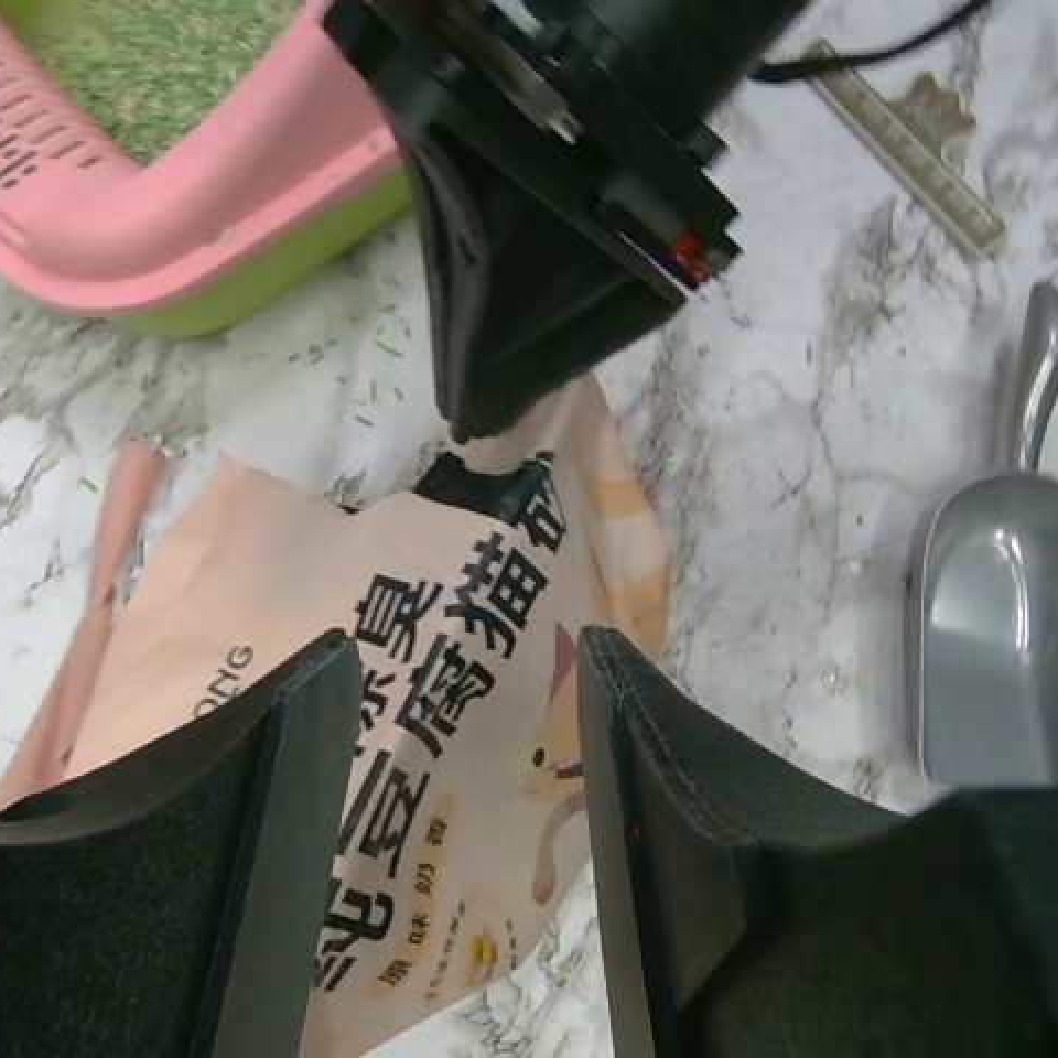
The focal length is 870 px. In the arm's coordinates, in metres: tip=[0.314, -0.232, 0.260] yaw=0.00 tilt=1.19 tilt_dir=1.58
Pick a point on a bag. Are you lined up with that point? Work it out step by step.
Bag: at (437, 730)
Spot straight below the gripper: (491, 712)
Offset right in the image ≈ -0.013 m
Offset up in the image ≈ -0.005 m
Image right, in the arm's axes = (cos(yaw), sin(yaw)) = (cos(0.00), sin(0.00)) = (1.000, 0.000)
Image up, in the arm's axes = (-sin(yaw), cos(yaw)) = (0.000, 1.000)
Move = offset right × image right + offset up × image up = -0.013 × (1.000, 0.000) + (-0.005) × (0.000, 1.000) = (-0.013, -0.005) m
Target = tip + move = (0.314, -0.232) + (-0.013, -0.005) = (0.301, -0.237) m
Distance to move = √((-0.013)² + (-0.005)²) = 0.014 m
Lined up (within 0.02 m)? 0.014 < 0.02, so yes
